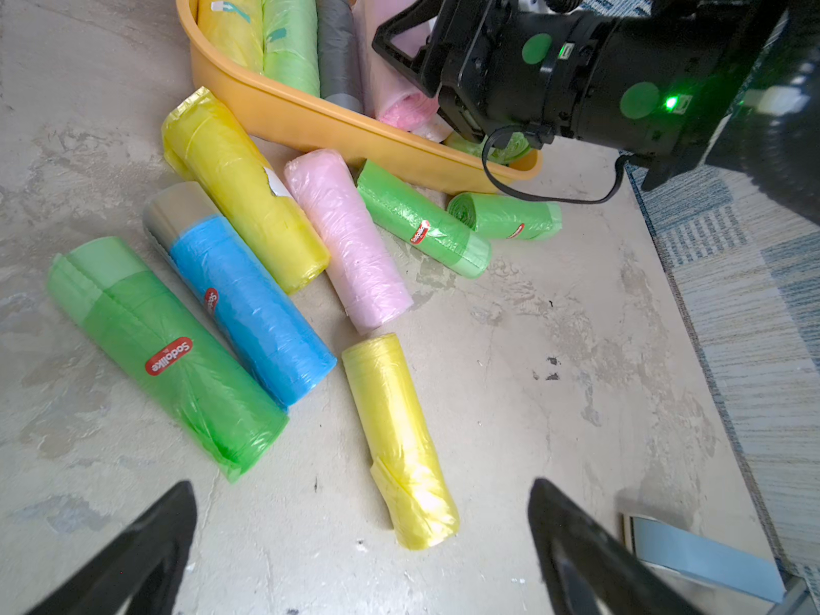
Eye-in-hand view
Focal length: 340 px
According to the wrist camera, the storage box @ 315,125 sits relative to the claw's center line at eight centimetres up.
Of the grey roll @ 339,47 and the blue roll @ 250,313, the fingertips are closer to the blue roll.
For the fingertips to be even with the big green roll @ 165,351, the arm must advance nine centimetres.
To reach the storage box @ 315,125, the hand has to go left.
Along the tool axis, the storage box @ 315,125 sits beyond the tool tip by twenty-three centimetres.
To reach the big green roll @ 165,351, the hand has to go left.
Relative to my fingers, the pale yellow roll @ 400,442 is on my right.
